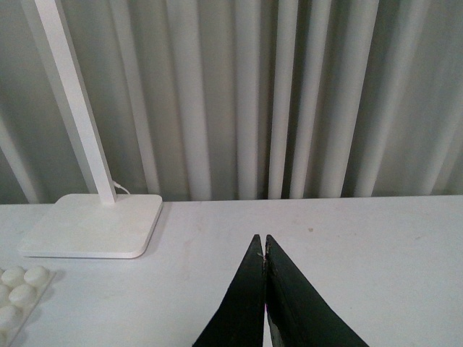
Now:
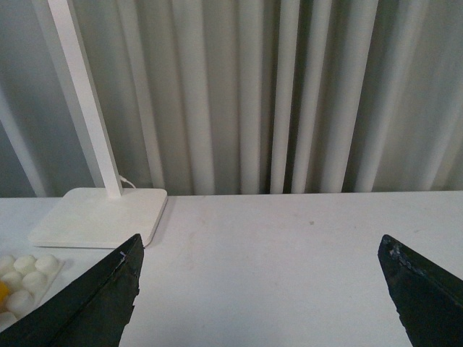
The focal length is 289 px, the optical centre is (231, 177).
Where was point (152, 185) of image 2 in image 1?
[147, 190]
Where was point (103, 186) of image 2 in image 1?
[96, 193]
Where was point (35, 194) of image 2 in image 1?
[27, 200]
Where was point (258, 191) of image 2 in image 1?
[256, 196]
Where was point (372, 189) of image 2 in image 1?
[372, 194]
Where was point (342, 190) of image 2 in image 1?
[342, 195]
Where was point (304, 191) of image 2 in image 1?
[303, 196]
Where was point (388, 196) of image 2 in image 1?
[389, 200]
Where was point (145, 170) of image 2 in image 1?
[140, 174]
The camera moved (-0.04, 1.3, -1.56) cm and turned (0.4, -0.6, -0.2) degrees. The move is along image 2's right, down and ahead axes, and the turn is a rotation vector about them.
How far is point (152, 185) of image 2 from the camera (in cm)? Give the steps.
In image 1: (147, 190)
Lens distortion: small
Without the rotation = (147, 190) rotated by (-0.4, 0.6, 0.2) degrees = (150, 192)
Shift in y = 192 - 185 = 7 px, too small to triangulate
Depth by eye ≈ 66.0 cm
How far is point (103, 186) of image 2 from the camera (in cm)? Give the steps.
In image 1: (96, 193)
Lens distortion: small
Without the rotation = (96, 193) rotated by (-0.4, 0.6, 0.2) degrees = (100, 194)
Shift in y = 194 - 186 = 8 px, too small to triangulate
Depth by eye ≈ 62.1 cm
